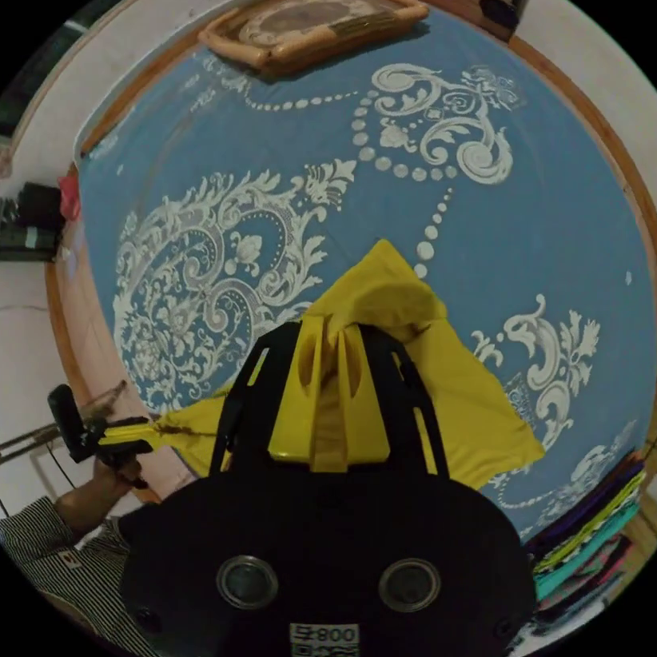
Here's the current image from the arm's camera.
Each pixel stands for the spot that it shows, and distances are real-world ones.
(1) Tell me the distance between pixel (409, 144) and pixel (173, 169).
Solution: Between pixel (409, 144) and pixel (173, 169), the distance is 55.8 cm.
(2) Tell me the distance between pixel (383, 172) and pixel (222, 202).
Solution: Between pixel (383, 172) and pixel (222, 202), the distance is 31.2 cm.
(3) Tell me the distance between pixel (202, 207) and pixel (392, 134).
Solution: Between pixel (202, 207) and pixel (392, 134), the distance is 40.2 cm.
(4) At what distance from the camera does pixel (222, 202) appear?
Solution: The range from the camera to pixel (222, 202) is 38.1 cm.
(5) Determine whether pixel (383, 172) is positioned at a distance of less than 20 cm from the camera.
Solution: no
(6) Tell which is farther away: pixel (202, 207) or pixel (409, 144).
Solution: Ranking pixel (202, 207) and pixel (409, 144) by depth, the farther comes out as pixel (202, 207).
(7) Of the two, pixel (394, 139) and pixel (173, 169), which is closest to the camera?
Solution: Looking at pixel (394, 139) and pixel (173, 169), the camera sits closer to pixel (394, 139).
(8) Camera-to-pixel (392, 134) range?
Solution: The distance between the lens and pixel (392, 134) is 30.9 cm.
